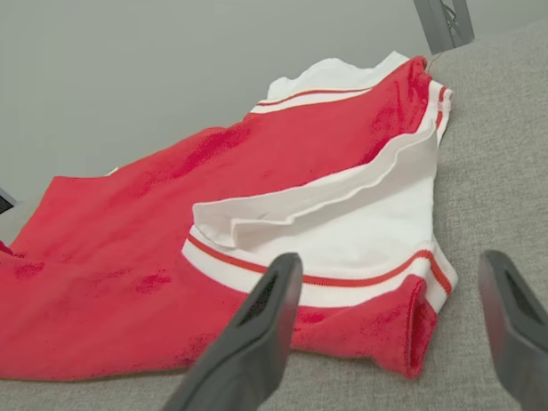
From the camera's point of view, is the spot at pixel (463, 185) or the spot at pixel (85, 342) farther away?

the spot at pixel (85, 342)

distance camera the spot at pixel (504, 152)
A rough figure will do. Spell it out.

one hundred ninety-nine millimetres

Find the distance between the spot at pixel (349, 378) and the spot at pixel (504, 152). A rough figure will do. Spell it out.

one hundred twenty-nine millimetres

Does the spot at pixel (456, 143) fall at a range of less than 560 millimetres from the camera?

yes

